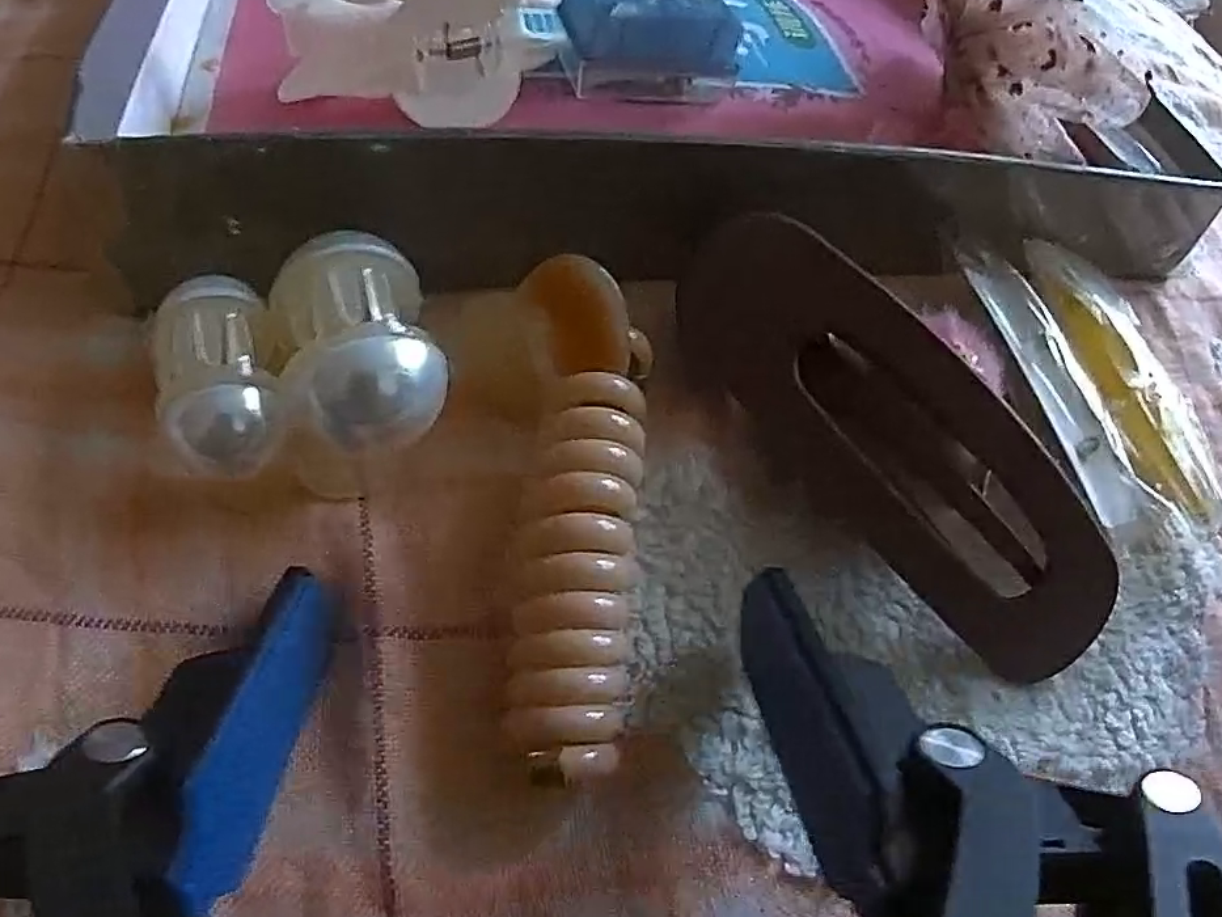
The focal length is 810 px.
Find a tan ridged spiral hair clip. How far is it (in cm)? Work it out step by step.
Pixel: (575, 527)
Endpoints: (518, 519), (637, 517)
Span in pixels = √((637 - 518)² + (519 - 517)²) = 119 px
Physical span ≈ 1.8 cm
Distance from the camera = focal length · physical span / span in pixels = 810 · 1.8 / 119 = 12.3 cm
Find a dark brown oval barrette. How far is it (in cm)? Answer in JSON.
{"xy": [910, 446], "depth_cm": 12.3}
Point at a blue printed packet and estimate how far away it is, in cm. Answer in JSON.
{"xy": [660, 26], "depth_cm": 18.3}
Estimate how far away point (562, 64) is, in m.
0.188
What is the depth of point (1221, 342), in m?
0.189
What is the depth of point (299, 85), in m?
0.174
